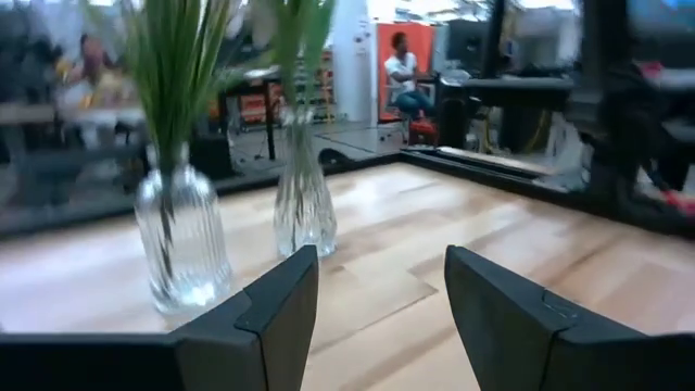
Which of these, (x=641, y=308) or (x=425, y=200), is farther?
(x=425, y=200)

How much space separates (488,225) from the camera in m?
0.437

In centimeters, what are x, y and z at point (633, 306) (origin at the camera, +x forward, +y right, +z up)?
(28.0, 22.8, -8.7)

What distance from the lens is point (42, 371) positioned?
0.119 ft

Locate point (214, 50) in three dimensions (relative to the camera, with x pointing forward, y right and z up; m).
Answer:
(0.245, -0.095, 0.104)

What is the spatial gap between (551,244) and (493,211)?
0.103 meters

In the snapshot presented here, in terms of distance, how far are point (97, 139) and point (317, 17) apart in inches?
129.99

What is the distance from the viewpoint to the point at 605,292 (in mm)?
300

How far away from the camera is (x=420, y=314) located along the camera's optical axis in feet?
0.939

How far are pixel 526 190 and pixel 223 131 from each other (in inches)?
126.60

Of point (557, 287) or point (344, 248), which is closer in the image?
point (557, 287)

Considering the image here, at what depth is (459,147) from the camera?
1583 millimetres

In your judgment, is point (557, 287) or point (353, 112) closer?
point (557, 287)

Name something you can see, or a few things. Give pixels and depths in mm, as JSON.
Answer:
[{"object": "vases", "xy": [178, 248], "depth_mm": 276}]

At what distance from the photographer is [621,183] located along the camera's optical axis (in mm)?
430

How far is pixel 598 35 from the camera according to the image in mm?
378

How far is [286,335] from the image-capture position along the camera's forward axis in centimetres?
7.1

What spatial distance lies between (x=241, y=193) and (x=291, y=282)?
0.541 metres
